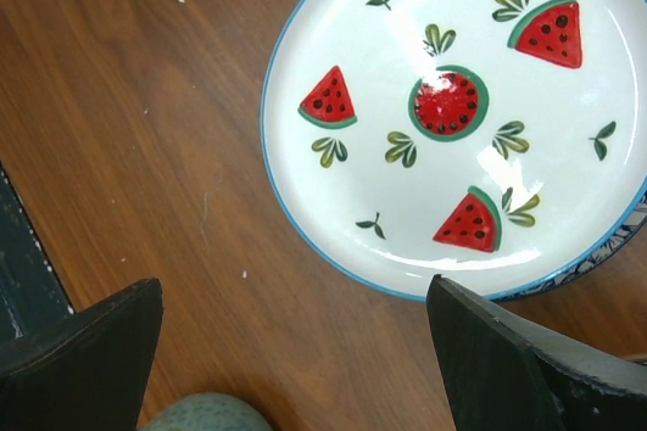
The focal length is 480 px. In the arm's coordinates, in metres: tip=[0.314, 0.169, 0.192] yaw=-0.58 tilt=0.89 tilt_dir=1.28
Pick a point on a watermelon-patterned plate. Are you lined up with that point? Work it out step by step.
Watermelon-patterned plate: at (467, 122)
Spot straight below the gripper: (370, 253)
Offset right in the image ≈ 0.052 m
Offset up in the image ≈ 0.072 m
Image right, in the arm's axes = (cos(yaw), sin(yaw)) = (cos(-0.58), sin(-0.58)) = (0.836, -0.548)
Image up, in the arm's axes = (-sin(yaw), cos(yaw)) = (0.548, 0.836)
Move = offset right * image right + offset up * image up = 0.052 * (0.836, -0.548) + 0.072 * (0.548, 0.836) = (0.083, 0.032) m
New position = tip + move = (0.314, 0.169) + (0.083, 0.032) = (0.397, 0.201) m
Distance to move = sqrt(0.083^2 + 0.032^2) = 0.089 m
Lined up (within 0.02 m)? 0.089 >= 0.02, so no
